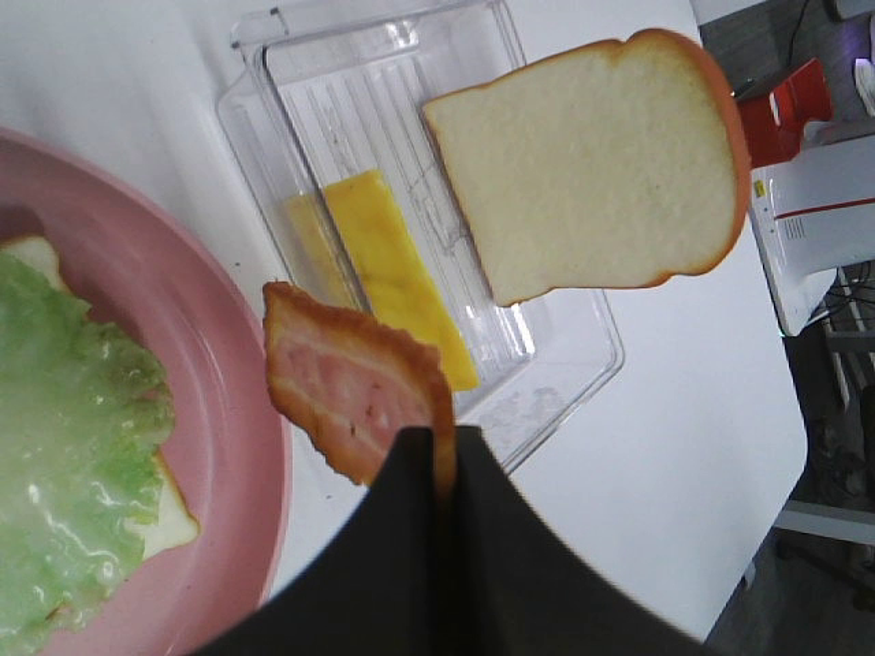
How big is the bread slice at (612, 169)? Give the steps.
Real size ≈ 12.9 cm
Edges: (467, 218), (741, 127)
Size in pixels = √((741 − 467)² + (218 − 127)²) = 289 px
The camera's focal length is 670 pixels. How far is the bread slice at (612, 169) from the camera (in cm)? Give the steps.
Depth = focal length × real size ÷ size in pixels = 670 × 12.9 ÷ 289 = 29.9 cm
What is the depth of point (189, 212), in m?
0.250
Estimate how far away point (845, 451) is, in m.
2.337
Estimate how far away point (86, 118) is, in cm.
23.0
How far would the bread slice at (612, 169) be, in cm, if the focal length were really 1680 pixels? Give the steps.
Depth = focal length × real size ÷ size in pixels = 1680 × 12.9 ÷ 289 = 75.0 cm
